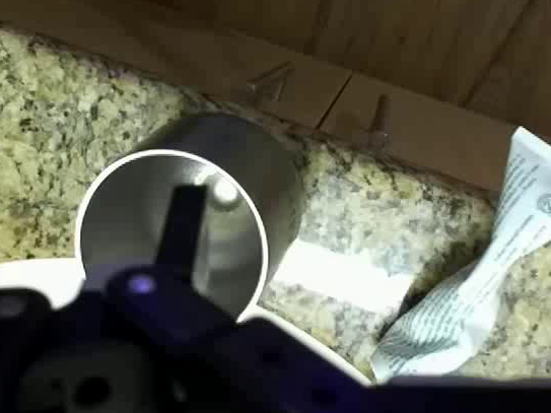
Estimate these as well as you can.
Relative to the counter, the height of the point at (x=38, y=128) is 0.0 cm.
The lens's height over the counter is 37.9 cm.
